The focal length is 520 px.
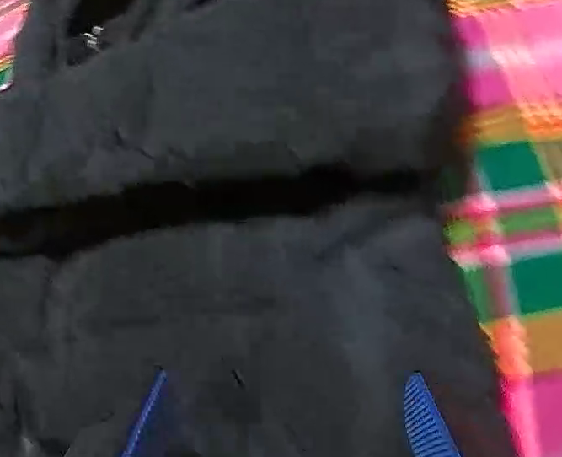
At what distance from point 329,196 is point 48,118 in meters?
0.180

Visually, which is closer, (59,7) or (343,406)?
(343,406)

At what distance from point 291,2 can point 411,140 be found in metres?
0.131

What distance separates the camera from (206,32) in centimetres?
30.5

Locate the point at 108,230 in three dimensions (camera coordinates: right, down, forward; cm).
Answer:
(-10.5, 0.1, 30.3)

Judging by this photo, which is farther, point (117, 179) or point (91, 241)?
point (91, 241)

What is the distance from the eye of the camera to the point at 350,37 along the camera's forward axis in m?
0.292

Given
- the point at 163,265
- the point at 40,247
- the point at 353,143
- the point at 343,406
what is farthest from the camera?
the point at 40,247

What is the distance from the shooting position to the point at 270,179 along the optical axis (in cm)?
26.0

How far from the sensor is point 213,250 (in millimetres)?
276

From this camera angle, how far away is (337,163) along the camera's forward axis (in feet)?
0.835

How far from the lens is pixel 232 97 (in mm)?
275

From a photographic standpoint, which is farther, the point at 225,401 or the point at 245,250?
the point at 245,250

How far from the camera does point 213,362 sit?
24.2 cm

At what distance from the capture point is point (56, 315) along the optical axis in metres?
0.288

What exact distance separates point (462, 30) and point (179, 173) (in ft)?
0.771

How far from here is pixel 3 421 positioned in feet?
0.867

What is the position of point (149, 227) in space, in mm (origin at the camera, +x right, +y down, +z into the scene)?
(-77, -1, 298)

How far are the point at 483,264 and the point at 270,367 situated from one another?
0.122 m

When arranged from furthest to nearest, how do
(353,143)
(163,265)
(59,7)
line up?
(59,7) > (163,265) > (353,143)

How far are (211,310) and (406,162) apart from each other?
12.2 cm

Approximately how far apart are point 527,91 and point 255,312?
0.727 ft

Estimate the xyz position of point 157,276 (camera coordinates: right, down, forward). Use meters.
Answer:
(-0.068, 0.026, 0.278)
